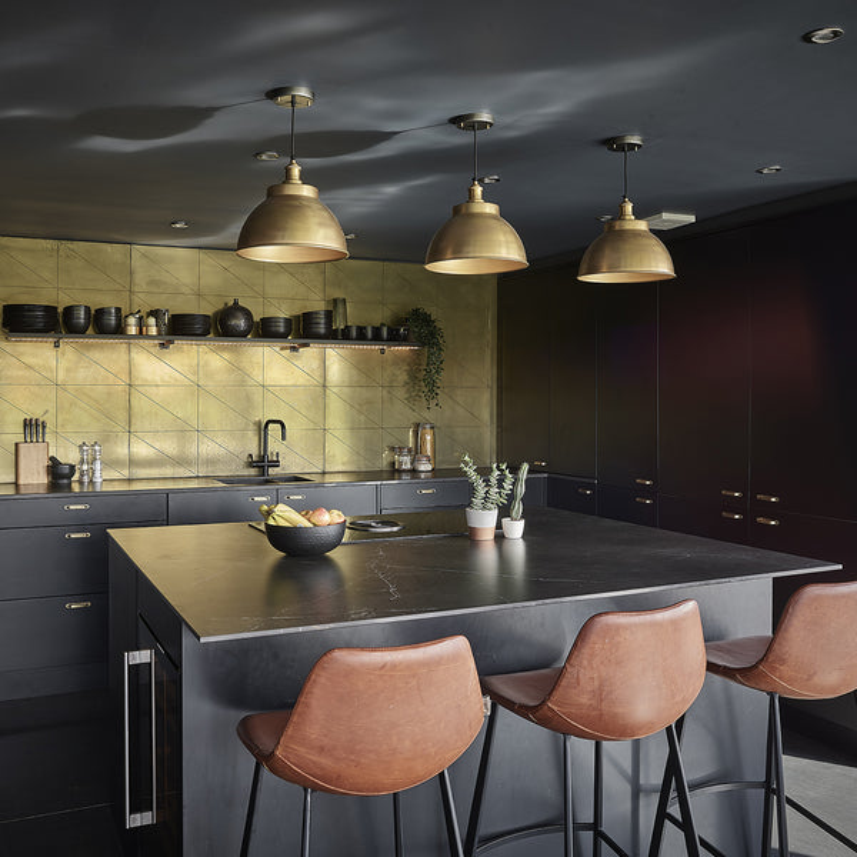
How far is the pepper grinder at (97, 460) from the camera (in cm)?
510.9
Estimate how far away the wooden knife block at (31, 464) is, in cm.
495.7
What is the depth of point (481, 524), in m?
3.174
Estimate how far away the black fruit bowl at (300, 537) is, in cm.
279.3
